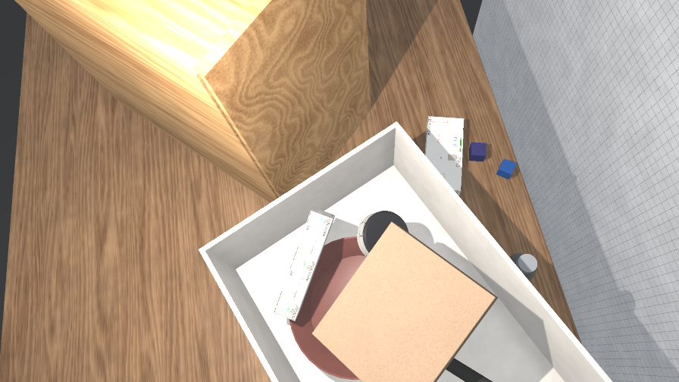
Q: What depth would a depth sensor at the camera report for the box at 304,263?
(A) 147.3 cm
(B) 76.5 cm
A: (B) 76.5 cm
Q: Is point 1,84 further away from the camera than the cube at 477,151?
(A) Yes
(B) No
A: (A) Yes
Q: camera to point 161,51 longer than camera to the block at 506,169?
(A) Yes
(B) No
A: (B) No
